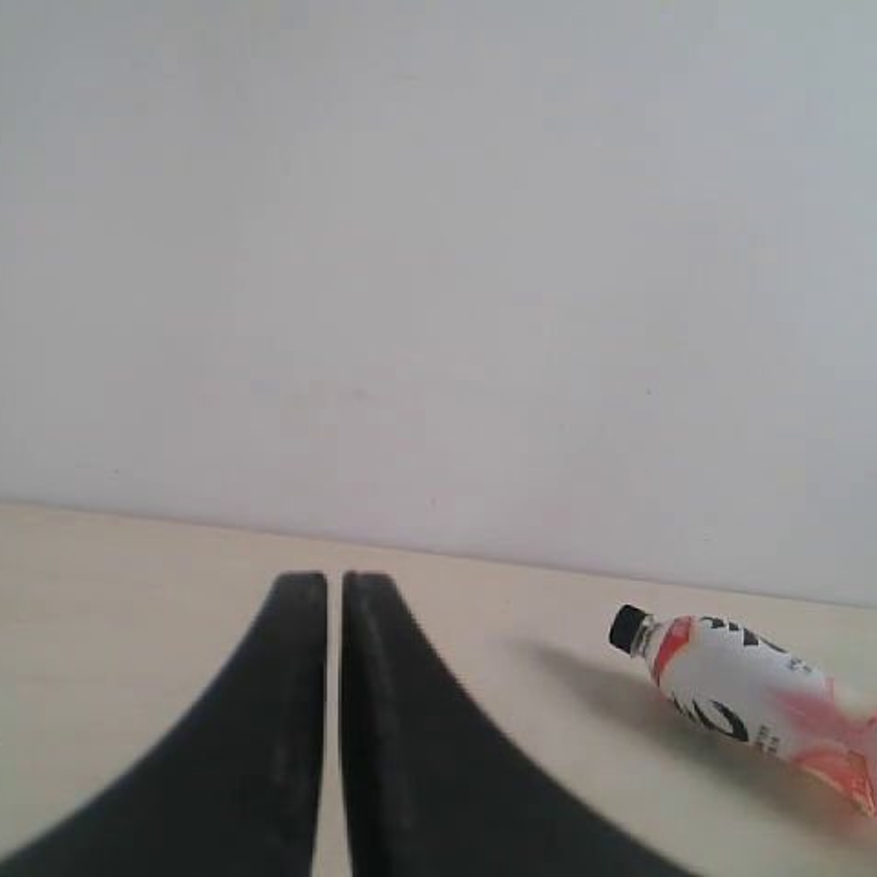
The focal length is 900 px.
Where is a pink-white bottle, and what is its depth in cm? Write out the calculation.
Location: (768, 702)
Endpoints: (757, 747), (798, 657)
Span in the image = sqrt((798 - 757)**2 + (747 - 657)**2) = 99 px
Physical span ~ 5.9 cm
Distance from the camera = focal length * physical span / span in the image = 900 * 5.9 / 99 = 53.6 cm
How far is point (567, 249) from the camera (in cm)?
66.4
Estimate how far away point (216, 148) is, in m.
0.610
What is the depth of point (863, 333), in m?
0.717
